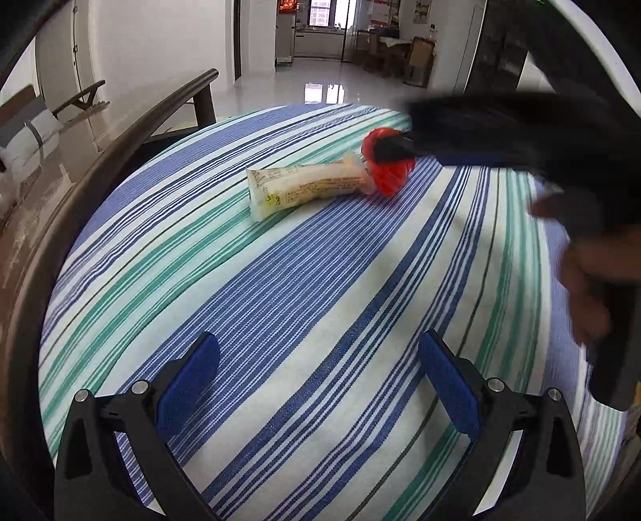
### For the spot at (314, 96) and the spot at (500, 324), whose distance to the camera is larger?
The spot at (314, 96), by depth.

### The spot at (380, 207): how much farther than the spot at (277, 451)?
It's 100 mm farther away.

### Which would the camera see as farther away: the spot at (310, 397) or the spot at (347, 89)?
It's the spot at (347, 89).

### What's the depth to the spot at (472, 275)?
Around 154 mm.

